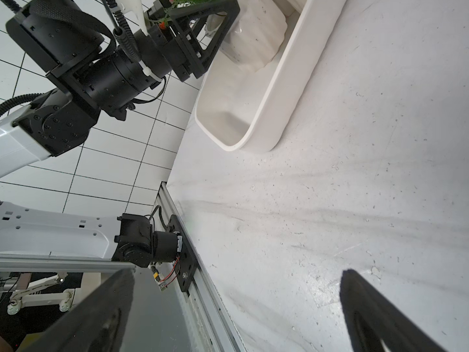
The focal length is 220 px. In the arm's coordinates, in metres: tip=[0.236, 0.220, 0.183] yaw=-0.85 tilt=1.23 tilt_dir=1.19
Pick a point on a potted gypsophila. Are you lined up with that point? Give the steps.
Potted gypsophila: pixel (252, 42)
Going straight down, the gripper lands at: (392, 290)
Gap right in the image ≈ -0.043 m
Gap up in the image ≈ 0.260 m
Image right, in the arm's axes = (cos(yaw), sin(yaw)) = (cos(-0.85), sin(-0.85)) = (0.660, -0.751)
Image up, in the arm's axes = (-sin(yaw), cos(yaw)) = (0.751, 0.660)
Move = gap right × image right + gap up × image up = -0.043 × (0.660, -0.751) + 0.260 × (0.751, 0.660) = (0.167, 0.204) m
Goal = tip + move = (0.236, 0.220) + (0.167, 0.204) = (0.403, 0.424) m
Distance to move = √(0.167² + 0.204²) = 0.264 m
Lined up (within 0.02 m)? 0.264 ≥ 0.02, so no
